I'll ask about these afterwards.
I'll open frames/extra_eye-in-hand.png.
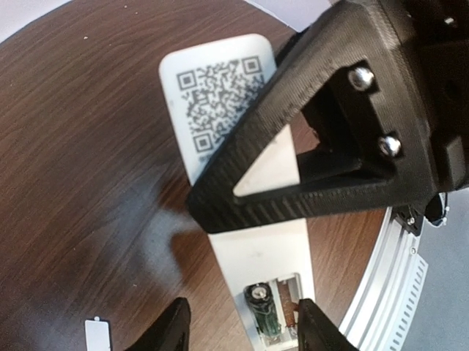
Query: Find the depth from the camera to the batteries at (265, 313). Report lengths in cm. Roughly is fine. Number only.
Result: 9
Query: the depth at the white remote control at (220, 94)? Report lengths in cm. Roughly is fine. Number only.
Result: 7
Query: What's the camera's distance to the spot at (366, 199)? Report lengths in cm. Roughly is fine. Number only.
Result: 7
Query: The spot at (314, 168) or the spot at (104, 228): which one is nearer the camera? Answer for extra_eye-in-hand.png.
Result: spot at (314, 168)
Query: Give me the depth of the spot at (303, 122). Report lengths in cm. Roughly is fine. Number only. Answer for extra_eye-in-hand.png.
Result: 34
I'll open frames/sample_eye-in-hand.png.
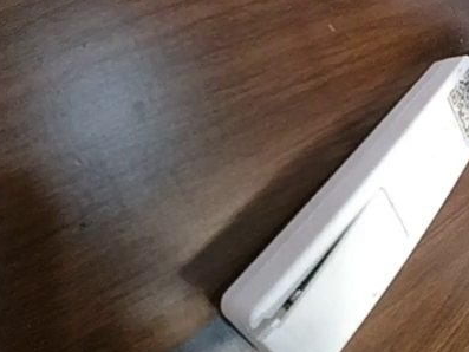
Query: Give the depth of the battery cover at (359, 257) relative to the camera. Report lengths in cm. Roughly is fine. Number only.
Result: 11
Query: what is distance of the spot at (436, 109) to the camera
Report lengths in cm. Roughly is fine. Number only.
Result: 13
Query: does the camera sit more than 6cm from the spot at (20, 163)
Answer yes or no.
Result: Yes
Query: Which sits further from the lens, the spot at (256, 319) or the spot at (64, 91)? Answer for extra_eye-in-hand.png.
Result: spot at (64, 91)
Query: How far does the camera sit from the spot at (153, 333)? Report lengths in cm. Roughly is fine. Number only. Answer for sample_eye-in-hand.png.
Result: 11
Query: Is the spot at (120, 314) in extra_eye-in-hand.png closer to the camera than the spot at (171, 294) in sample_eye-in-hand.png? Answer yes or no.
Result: No
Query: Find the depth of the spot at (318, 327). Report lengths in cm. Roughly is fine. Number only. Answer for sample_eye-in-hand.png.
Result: 11
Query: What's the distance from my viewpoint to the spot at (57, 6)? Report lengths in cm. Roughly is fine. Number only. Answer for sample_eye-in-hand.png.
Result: 10
